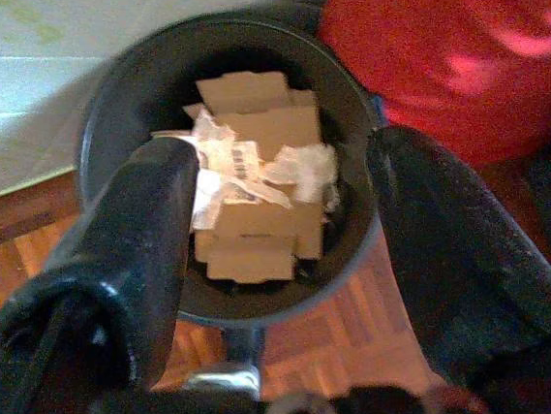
Camera-to-bin at (116, 119) range? Answer in centimeters. Answer in JSON.
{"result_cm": 39.3}

From this vantage point, how far off is the surface at (360, 45)? Answer in centimeters. Answer in JSON.
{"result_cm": 30.8}

What's the distance from my viewpoint to the surface at (5, 168)? Answer in centimeters. Answer in JSON.
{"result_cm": 51.3}

Work out which of the surface at (252, 238) and the surface at (257, 45) is closer to the camera. Answer in JSON.
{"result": "surface at (257, 45)"}

Depth to the surface at (247, 241), please. Answer in centimeters. Answer in JSON.
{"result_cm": 46.1}

